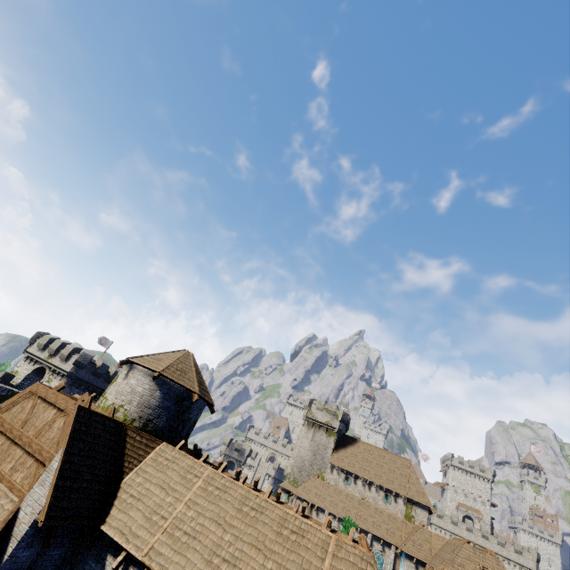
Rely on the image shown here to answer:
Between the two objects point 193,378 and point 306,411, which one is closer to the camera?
point 193,378

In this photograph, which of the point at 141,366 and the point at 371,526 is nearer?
the point at 141,366

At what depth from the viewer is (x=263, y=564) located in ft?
33.1

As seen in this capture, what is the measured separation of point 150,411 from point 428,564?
126ft

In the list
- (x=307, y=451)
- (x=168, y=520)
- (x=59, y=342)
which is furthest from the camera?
(x=307, y=451)

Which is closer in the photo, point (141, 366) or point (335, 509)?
point (141, 366)

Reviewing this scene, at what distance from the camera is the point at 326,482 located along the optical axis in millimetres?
45344

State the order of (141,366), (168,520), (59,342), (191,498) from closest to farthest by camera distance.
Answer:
(168,520) < (191,498) < (141,366) < (59,342)

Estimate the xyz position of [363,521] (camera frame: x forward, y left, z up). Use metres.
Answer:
(39.28, -10.86, -32.59)

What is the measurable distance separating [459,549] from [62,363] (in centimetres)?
4897

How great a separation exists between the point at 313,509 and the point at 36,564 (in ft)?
134

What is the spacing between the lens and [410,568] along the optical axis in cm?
3356

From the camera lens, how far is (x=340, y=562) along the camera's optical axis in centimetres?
1021

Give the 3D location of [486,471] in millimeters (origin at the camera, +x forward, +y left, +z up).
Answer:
(78375, -55475, -51311)

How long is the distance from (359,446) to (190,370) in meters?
43.4

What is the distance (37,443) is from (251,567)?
30.2 ft

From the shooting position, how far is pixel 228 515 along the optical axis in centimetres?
1151

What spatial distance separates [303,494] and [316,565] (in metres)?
38.6

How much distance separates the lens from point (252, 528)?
1111cm

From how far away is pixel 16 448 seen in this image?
36.5 ft

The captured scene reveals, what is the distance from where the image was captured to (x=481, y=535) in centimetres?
6350

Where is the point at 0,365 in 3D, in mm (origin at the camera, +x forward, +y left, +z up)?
(63188, 63089, -17870)

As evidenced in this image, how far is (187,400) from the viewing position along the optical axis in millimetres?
16156
